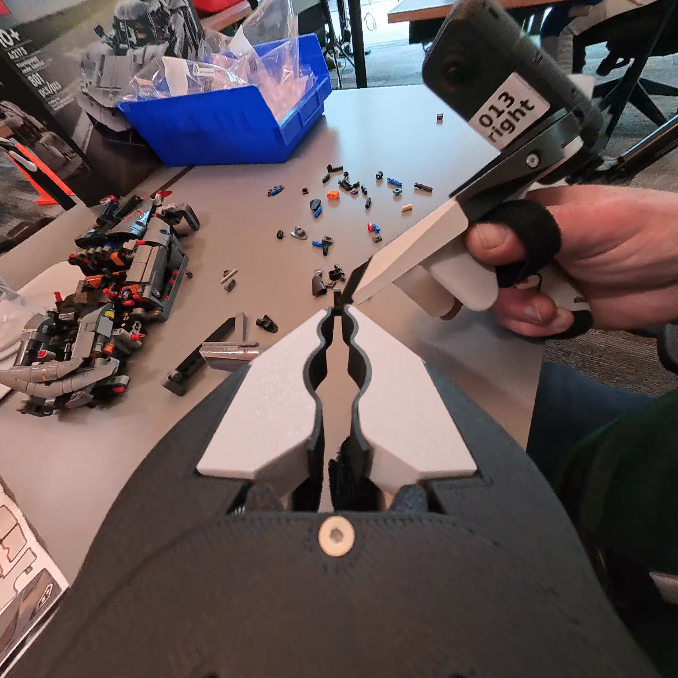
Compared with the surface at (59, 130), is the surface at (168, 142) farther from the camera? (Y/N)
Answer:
Y
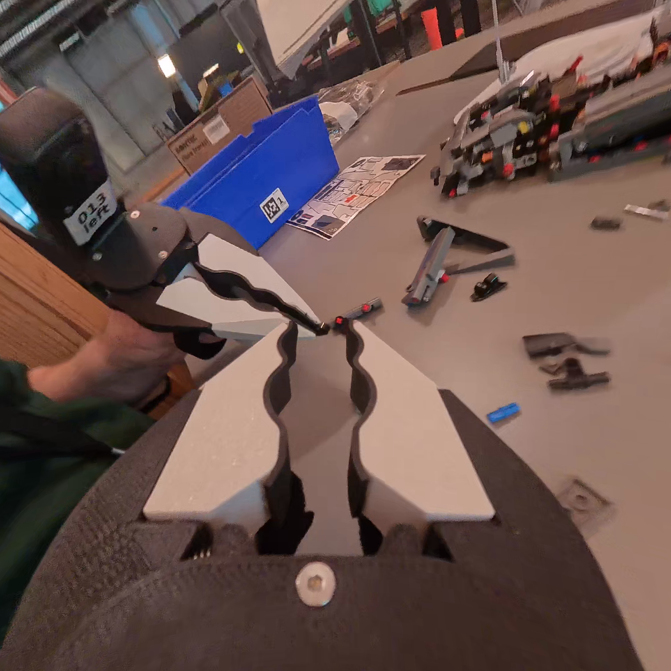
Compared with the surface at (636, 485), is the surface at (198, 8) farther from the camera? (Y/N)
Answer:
Y
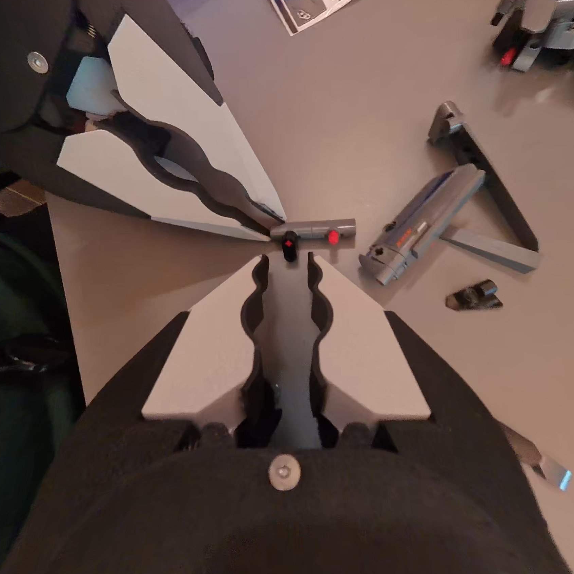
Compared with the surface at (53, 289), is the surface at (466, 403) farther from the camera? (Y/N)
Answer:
N
